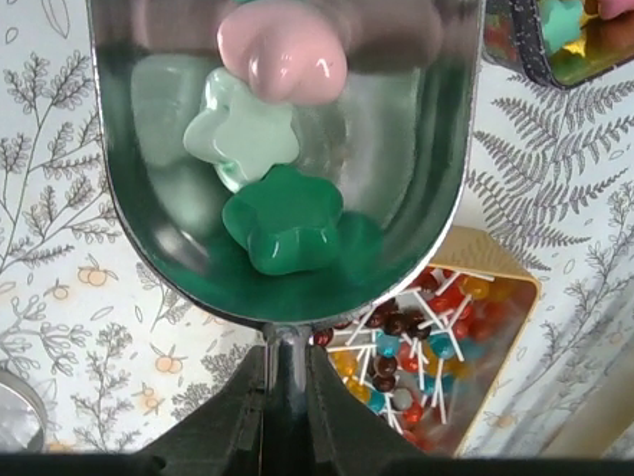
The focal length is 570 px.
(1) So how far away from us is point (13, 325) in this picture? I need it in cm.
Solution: 27.9
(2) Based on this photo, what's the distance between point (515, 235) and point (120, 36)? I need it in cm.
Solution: 26.5
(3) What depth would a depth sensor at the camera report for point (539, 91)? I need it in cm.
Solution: 28.7
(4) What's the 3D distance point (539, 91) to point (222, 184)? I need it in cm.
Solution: 22.0
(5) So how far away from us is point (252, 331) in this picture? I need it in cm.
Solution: 31.3
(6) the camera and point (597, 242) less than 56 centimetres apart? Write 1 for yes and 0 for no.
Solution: 1
